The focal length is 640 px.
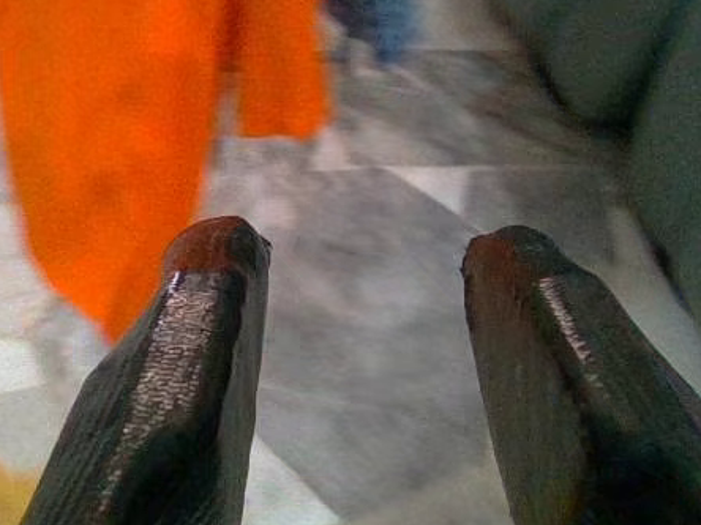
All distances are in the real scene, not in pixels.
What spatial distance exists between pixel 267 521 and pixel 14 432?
1.098 feet

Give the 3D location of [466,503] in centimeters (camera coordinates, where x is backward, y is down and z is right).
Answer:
(-79.3, 28.8, 13.7)

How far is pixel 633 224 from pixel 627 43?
0.896 feet

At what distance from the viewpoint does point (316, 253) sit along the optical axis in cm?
94.0

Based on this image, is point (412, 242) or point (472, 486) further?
point (412, 242)

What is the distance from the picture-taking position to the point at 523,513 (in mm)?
82

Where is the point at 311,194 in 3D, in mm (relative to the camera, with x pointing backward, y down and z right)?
(-999, -107, -62)

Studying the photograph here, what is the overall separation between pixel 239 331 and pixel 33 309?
0.899 meters

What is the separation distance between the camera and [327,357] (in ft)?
2.830

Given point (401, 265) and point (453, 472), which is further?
point (401, 265)

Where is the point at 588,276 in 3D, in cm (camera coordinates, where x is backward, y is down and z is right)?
(-8.0, 0.2, 2.9)

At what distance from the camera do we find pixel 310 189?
3.288 ft

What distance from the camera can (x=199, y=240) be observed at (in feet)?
0.278

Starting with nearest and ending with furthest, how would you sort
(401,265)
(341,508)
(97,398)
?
1. (97,398)
2. (341,508)
3. (401,265)

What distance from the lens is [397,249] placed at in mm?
954

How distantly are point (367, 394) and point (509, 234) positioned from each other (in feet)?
2.522

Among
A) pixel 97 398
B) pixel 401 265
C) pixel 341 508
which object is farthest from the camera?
pixel 401 265

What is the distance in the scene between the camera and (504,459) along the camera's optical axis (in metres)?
0.089

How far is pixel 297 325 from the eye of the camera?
2.886 ft

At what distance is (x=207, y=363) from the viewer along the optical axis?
0.063m

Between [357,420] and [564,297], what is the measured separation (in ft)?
2.546

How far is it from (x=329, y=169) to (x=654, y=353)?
0.976 meters

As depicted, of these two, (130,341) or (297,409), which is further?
(297,409)
